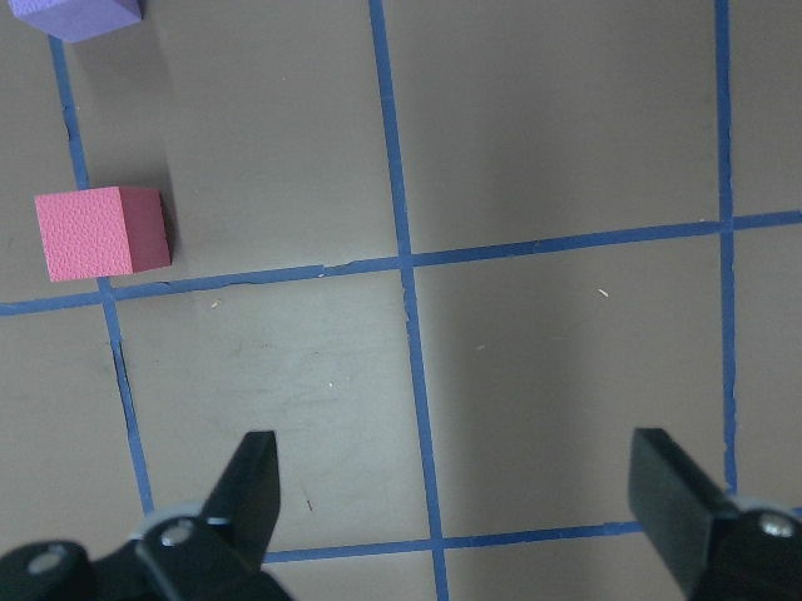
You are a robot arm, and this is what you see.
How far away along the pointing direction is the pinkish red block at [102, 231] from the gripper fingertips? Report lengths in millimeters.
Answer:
about 241 millimeters
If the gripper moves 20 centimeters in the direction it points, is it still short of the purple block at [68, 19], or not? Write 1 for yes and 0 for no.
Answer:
1
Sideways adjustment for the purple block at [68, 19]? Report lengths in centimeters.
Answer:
left by 24.7 centimeters
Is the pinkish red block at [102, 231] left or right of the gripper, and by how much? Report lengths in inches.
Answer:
left by 8.8 inches
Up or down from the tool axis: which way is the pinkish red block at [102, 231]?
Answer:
up
